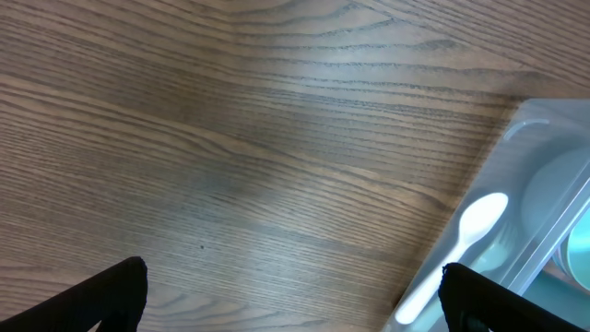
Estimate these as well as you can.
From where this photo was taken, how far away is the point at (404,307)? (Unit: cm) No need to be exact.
30 cm
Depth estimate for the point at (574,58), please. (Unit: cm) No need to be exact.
24 cm
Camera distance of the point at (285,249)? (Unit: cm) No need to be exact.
28 cm
